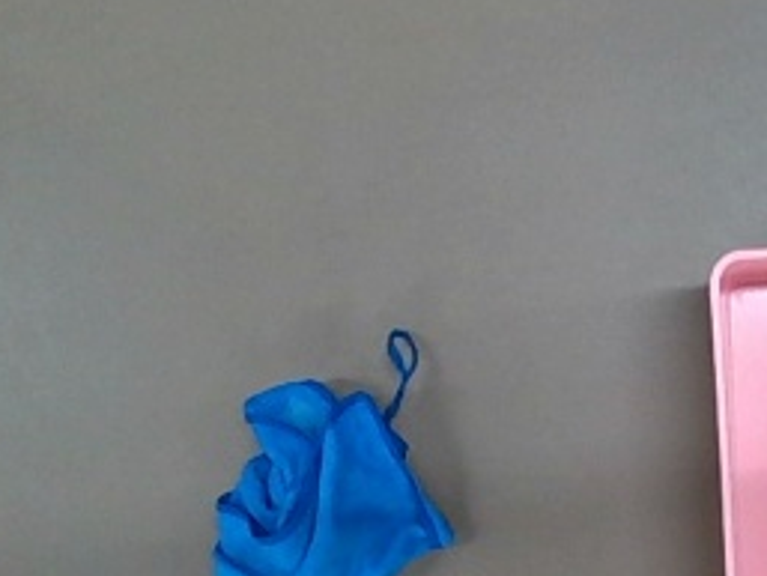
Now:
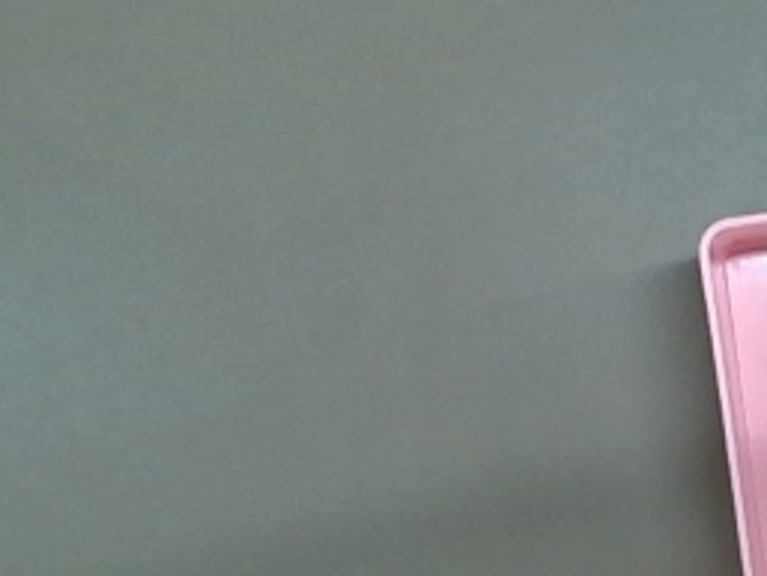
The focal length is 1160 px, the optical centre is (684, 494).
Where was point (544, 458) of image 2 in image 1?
[529, 476]
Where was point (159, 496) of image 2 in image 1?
[127, 484]
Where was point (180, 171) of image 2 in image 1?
[179, 153]
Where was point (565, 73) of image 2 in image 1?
[583, 89]
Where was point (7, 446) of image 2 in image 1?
out of view
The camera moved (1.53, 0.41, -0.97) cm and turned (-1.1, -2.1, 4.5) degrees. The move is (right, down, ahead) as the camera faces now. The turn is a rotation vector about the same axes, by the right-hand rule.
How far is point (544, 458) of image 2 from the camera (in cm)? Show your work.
Same point in image 1: (529, 476)
Lens distortion: small
Corrected for the turn = (529, 476) rotated by (1.1, 2.1, -4.5) degrees = (570, 464)
Parallax in x = 570 - 544 = 26 px
Pixels from centre = 570 - 684 = -114 px
Depth = (focal length · move right - pixels from centre · move ahead) / parallax = (1160 · 1.53 - (-114) · (-0.97)) / 26 = (1774.8 - 110.58) / 26 = 1664.22 / 26 = 64.0 cm
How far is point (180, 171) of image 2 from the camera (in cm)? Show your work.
Same point in image 1: (179, 153)
Lens distortion: small
Corrected for the turn = (179, 153) rotated by (1.1, 2.1, -4.5) degrees = (201, 173)
Parallax in x = 201 - 180 = 21 px
Pixels from centre = 201 - 684 = -483 px
Depth = (focal length · move right - pixels from centre · move ahead) / parallax = (1160 · 1.53 - (-483) · (-0.97)) / 21 = (1774.8 - 468.51) / 21 = 1306.29 / 21 = 62.2 cm
